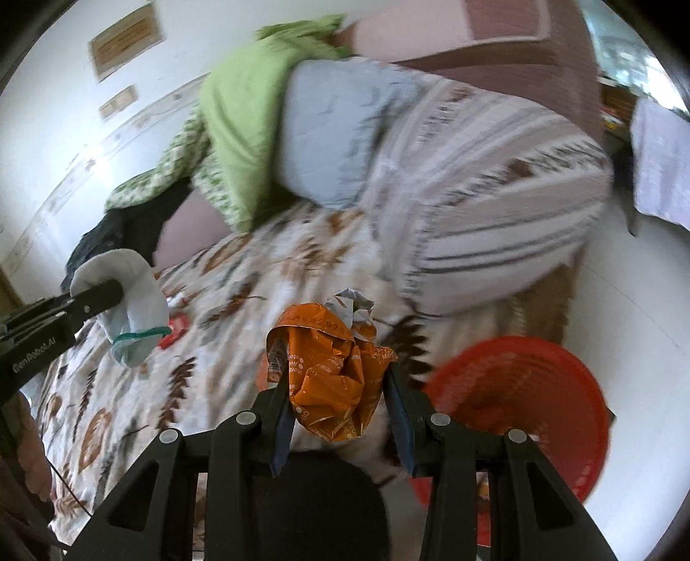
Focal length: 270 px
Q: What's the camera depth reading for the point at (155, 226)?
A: Approximately 69.4 centimeters
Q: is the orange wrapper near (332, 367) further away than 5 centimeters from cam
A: Yes
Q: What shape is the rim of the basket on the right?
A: Round
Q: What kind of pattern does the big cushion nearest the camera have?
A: It has stripes in white, grey and brownish tones, with some leafy motifs.
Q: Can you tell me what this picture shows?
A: A black gripper holds a crumpled orange wrapper in front of a couch with a patterned cover and a pile of cushions, with a red basket on the right.
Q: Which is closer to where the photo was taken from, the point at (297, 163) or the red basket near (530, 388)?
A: The red basket near (530, 388)
